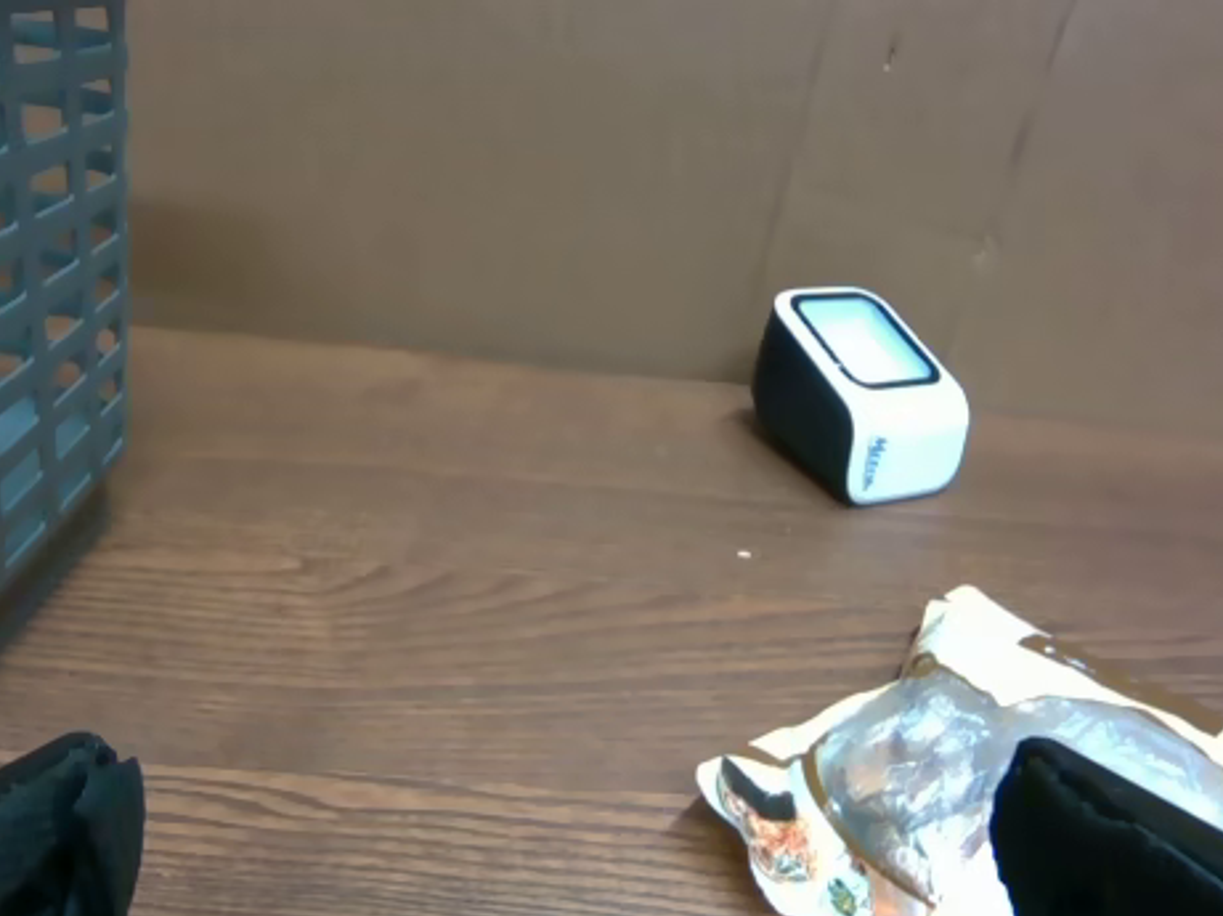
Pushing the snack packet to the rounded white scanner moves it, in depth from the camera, farther
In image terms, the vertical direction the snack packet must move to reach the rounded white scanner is up.
